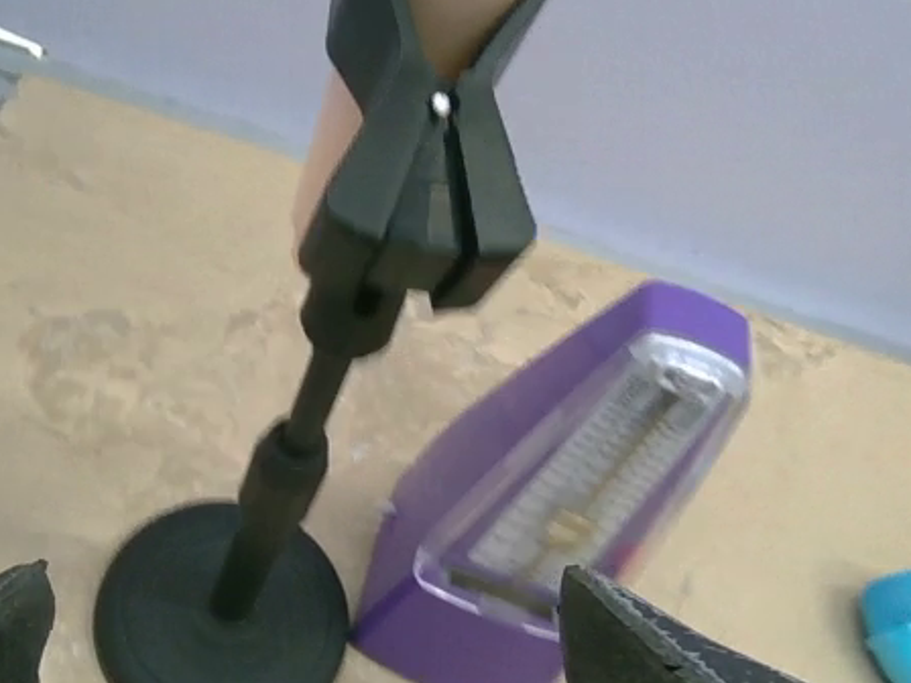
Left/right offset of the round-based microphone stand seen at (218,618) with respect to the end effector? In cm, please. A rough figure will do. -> Should be 5 cm to the left.
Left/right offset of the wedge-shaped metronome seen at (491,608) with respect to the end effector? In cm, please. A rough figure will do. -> Should be 6 cm to the right.
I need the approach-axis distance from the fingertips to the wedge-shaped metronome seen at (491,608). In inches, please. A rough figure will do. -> Close to 4 in.
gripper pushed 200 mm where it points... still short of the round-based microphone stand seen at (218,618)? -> no
